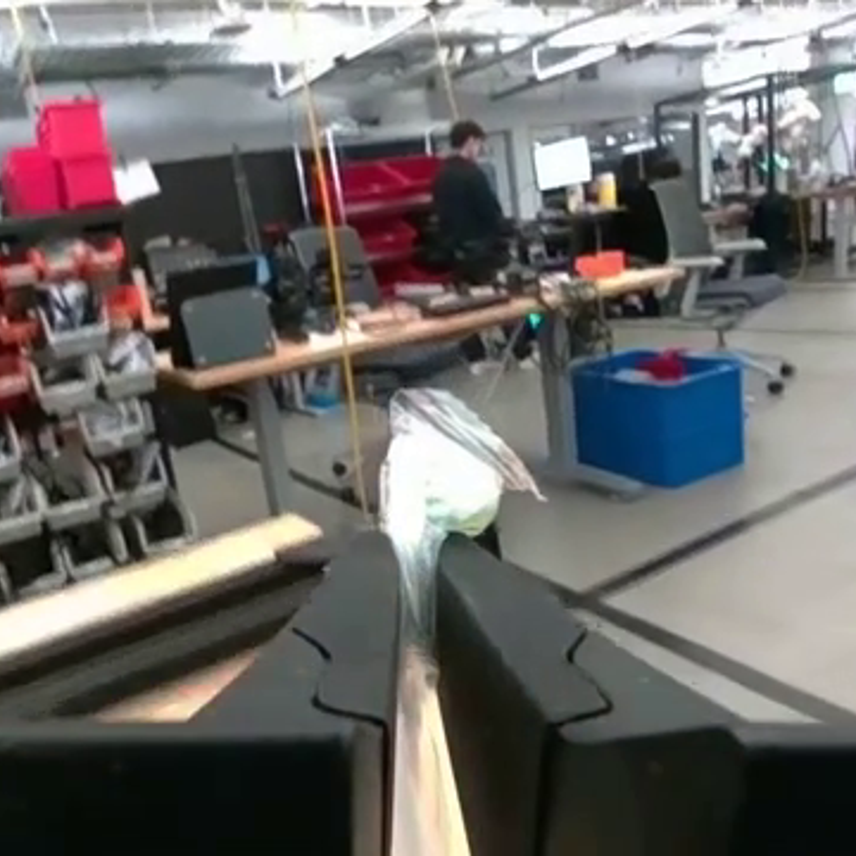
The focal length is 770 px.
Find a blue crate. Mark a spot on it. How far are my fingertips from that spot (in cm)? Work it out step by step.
Where the fingertips would meet: pixel (408, 563), depth ~ 10.9 cm
Blue crate: pixel (659, 429), depth ~ 267.6 cm
Forward = object depth - fingertip depth = 267.6 - 10.9 = 256.7 cm
Right of the fingertips ~ 112.8 cm
Down from the fingertips ~ -3.0 cm
Straight-line distance = sqrt(forward**2 + right**2 + down**2) = sqrt(256.7**2 + 112.8**2 + (-3.0)**2) = 280.4 cm
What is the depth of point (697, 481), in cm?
276.5
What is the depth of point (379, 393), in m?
3.019
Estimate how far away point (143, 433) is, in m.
2.002
